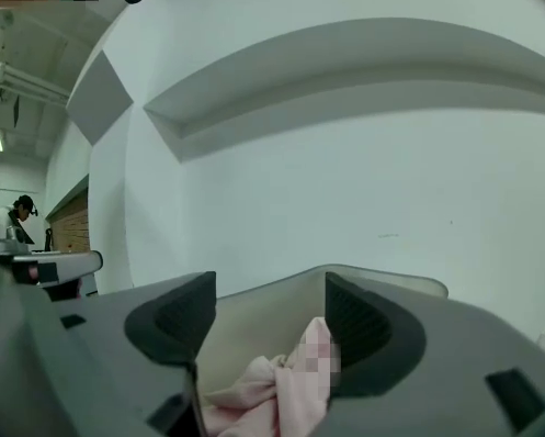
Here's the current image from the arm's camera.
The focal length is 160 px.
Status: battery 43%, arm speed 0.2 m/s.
Operator: What's the depth to the spot seen at (248, 328)?
Robot: 270 millimetres
Operator: How far is the spot seen at (248, 328) located from the spot at pixel (233, 166)?
Robot: 384 millimetres
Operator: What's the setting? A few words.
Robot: Indoors, with white walls
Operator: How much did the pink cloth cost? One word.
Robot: Unknown
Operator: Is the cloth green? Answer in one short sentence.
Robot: No, the cloth is pink.
Operator: Guess how far the spot at pixel (366, 111) is from the lens.
Robot: 318 millimetres
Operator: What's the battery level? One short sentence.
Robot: The battery is at 43%.
